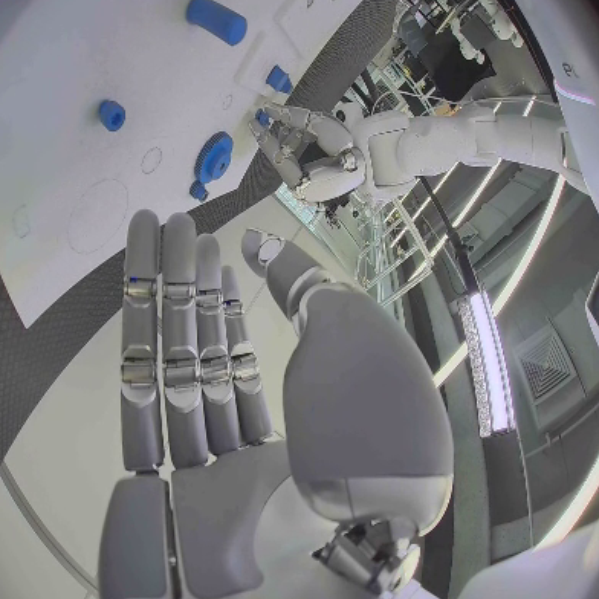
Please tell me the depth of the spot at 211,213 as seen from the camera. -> 0.381 metres
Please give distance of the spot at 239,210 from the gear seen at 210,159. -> 0.347 metres
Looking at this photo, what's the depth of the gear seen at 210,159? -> 0.218 metres
